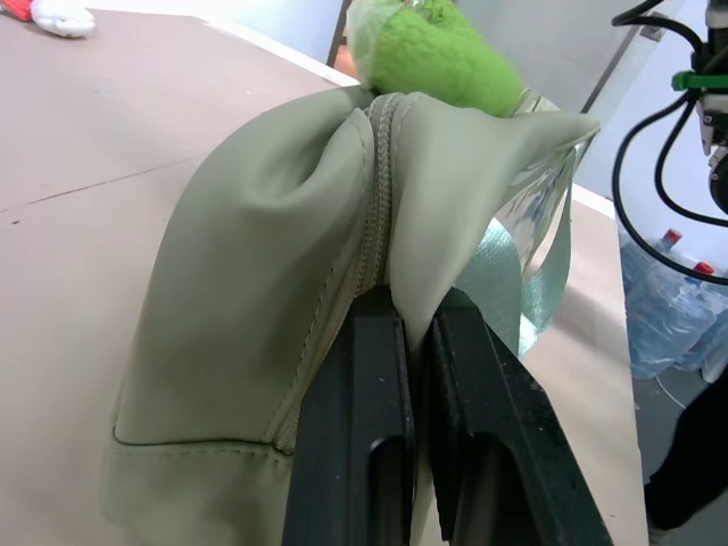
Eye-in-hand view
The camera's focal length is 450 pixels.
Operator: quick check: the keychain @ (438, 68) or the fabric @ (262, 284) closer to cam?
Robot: The fabric is nearer.
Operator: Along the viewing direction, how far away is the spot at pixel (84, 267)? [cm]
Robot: Estimated at 23.3 centimetres.
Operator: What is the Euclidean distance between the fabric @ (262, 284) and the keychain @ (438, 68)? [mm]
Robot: Around 74 millimetres.
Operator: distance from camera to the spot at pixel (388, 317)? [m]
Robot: Roughly 0.073 metres from the viewpoint.
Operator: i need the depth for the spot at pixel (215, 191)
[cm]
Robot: Approximately 8.6 centimetres.
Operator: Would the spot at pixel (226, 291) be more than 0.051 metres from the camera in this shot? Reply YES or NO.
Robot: YES
